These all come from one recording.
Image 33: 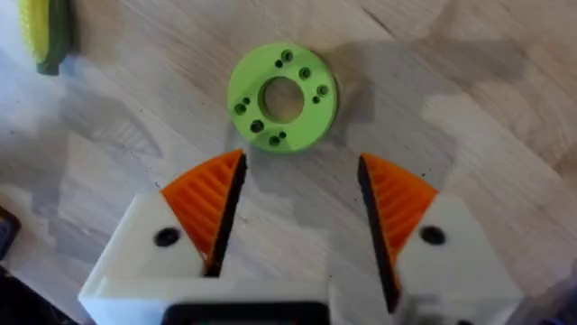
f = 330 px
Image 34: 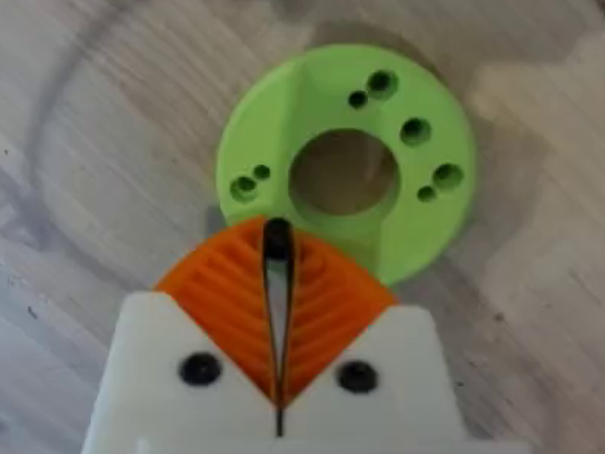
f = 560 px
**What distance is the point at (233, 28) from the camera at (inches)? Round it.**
The depth at the point at (233, 28) is 8 inches.

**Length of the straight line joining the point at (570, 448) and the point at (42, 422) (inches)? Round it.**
Between the point at (570, 448) and the point at (42, 422), the distance is 10 inches.

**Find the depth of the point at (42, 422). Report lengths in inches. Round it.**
Looking through the camera, the point at (42, 422) is about 10 inches away.

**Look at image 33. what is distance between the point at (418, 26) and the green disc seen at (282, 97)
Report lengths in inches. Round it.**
The distance of the point at (418, 26) from the green disc seen at (282, 97) is about 5 inches.

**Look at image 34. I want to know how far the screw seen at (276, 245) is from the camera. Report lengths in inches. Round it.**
From the lens, the screw seen at (276, 245) is about 7 inches away.

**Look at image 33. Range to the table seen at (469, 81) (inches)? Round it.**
The z-distance from the camera to the table seen at (469, 81) is 10 inches.

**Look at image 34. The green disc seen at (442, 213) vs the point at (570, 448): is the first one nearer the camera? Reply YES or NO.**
YES.

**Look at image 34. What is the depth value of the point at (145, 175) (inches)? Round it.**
The camera sees the point at (145, 175) at a depth of 8 inches.

